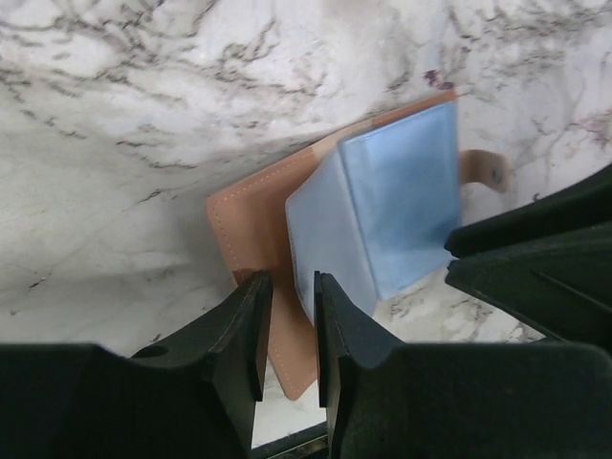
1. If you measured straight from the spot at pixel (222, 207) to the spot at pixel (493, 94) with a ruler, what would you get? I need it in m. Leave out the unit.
0.193
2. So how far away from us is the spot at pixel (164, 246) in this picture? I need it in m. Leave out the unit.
0.155
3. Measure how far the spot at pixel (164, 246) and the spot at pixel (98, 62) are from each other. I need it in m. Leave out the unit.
0.071
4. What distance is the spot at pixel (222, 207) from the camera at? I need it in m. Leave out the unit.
0.147
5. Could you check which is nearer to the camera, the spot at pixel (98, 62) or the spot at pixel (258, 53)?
spot at pixel (98, 62)
